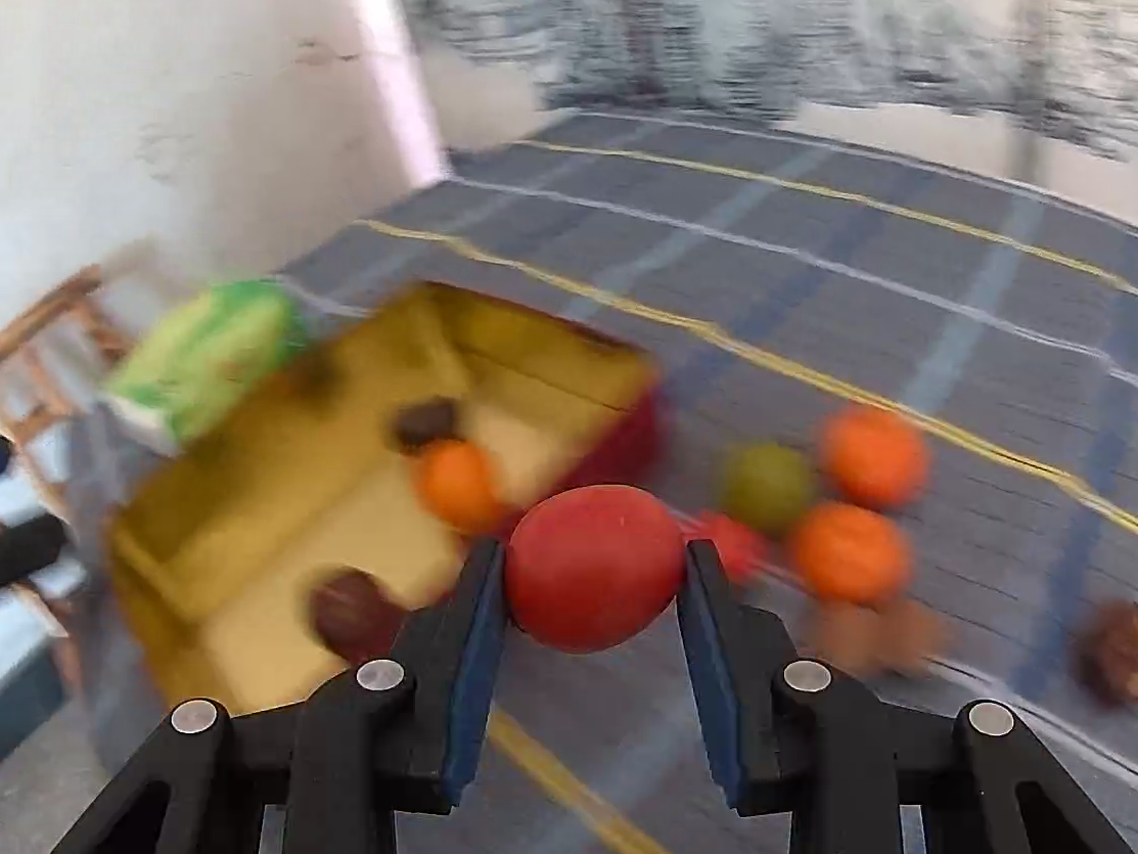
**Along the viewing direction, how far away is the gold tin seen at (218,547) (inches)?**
11.2 inches

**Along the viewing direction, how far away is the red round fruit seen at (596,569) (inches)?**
4.1 inches

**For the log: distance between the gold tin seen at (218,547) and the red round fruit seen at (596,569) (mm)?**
271 millimetres

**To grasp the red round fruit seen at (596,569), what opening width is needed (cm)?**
3.2 centimetres

